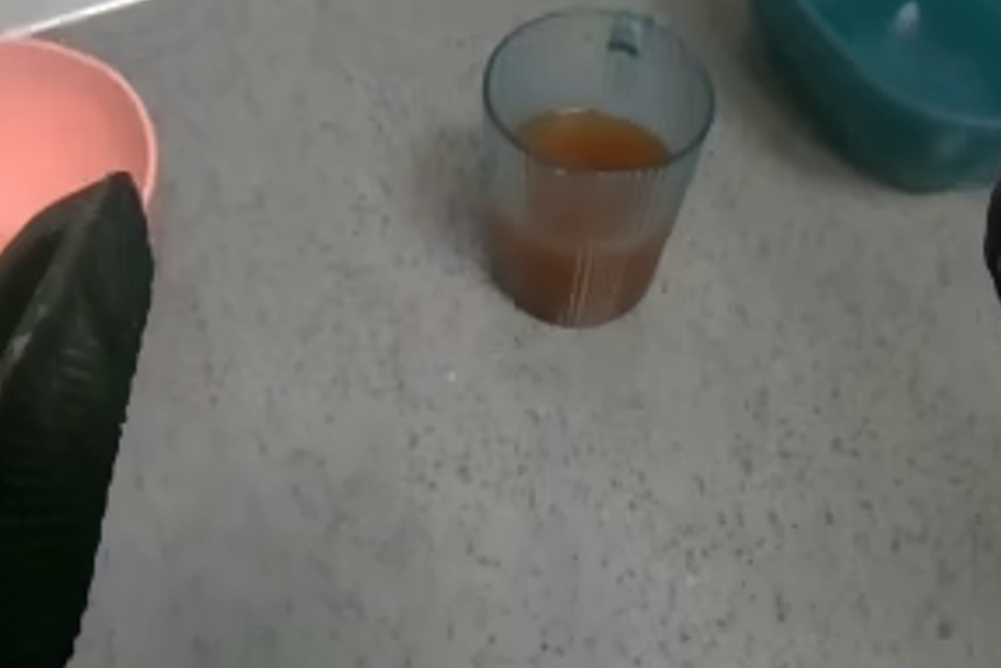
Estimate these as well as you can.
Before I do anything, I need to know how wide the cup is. about 3.0 in
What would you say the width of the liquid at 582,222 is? about 2.5 in
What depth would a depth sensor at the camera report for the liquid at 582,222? about 16.2 in
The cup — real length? about 4.9 in
